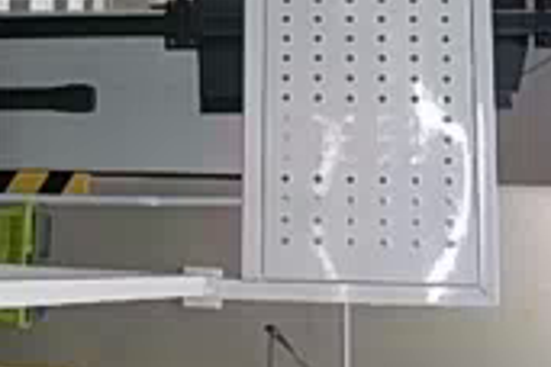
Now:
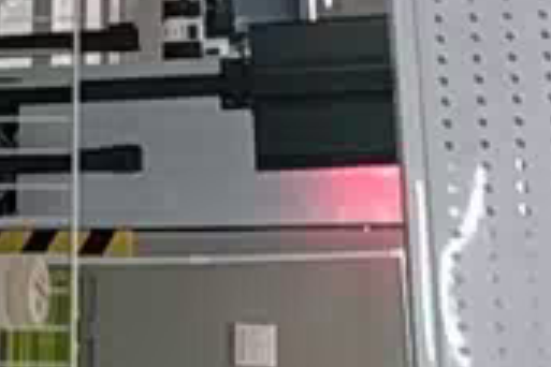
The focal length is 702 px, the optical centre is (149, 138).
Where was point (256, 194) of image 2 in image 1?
[202, 138]
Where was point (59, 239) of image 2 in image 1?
[19, 179]
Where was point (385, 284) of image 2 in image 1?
hidden
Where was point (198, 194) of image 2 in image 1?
[155, 141]
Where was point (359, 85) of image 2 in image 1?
hidden
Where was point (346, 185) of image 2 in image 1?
hidden
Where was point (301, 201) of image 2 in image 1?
hidden
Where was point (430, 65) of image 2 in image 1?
out of view
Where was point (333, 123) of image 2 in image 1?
hidden
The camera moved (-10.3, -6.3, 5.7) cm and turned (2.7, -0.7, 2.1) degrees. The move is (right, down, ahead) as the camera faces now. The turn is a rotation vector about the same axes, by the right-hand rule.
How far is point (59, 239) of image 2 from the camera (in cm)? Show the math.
Match in image 1: (19, 179)
Lens distortion: small
Corrected for the turn = (19, 179) rotated by (-2.7, 0.7, -2.1) degrees = (30, 217)
Parallax in x = 30 - 59 = -29 px
Pixels from centre = 30 - 149 = -119 px
Depth = (focal length * move right - pixels from centre * move ahead) / parallax = (702 * (-10.3) - (-119) * 5.7) / (-29) = (-7230.6 - (-678.3)) / (-29) = -6552.3 / (-29) = 225.9 cm
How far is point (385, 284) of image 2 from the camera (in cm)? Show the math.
Match in image 1: hidden, so can't triangulate
Estimated depth ~ 205.1 cm
